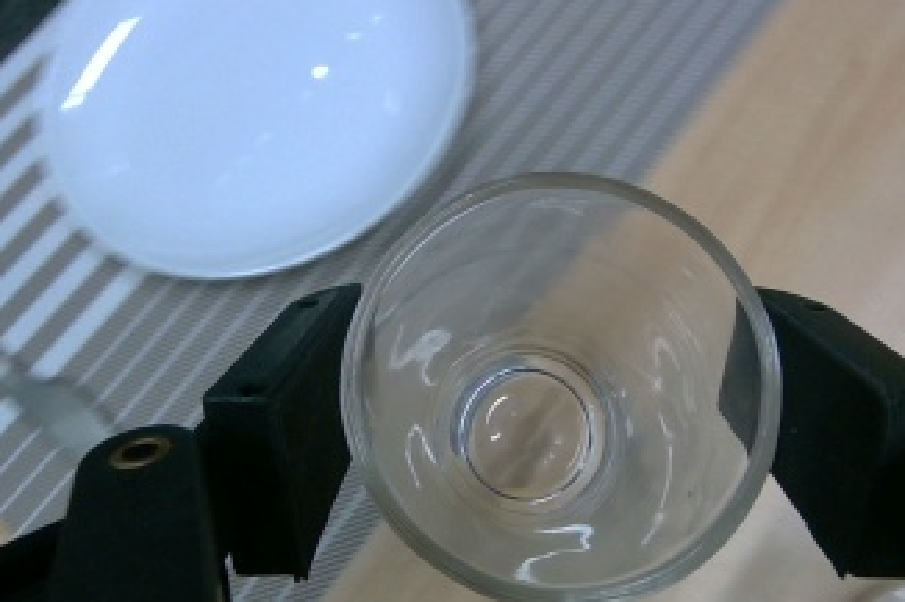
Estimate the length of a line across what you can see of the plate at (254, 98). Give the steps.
Physical size ≈ 19.4 cm
Opposite edges: (40, 127), (456, 127)
Size in the image = 456 - 40 = 416 px
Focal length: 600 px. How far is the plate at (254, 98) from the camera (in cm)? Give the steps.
Distance = focal length * physical size / size in the image = 600 * 19.4 / 416 = 28.0 cm
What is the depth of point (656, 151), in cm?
26.2
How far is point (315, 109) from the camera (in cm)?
28.0
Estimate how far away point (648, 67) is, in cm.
27.4
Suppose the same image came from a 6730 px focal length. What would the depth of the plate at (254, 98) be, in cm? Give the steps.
Distance = focal length * physical size / size in the image = 6730 * 19.4 / 416 = 313.9 cm
